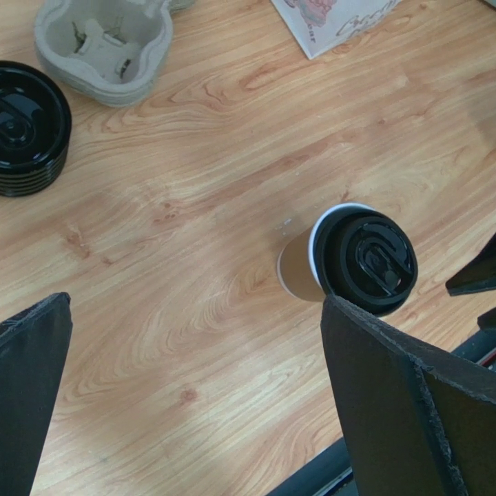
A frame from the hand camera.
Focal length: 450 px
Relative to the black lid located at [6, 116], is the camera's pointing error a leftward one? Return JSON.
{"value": "no"}
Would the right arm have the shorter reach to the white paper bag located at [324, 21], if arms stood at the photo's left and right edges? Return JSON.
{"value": "yes"}
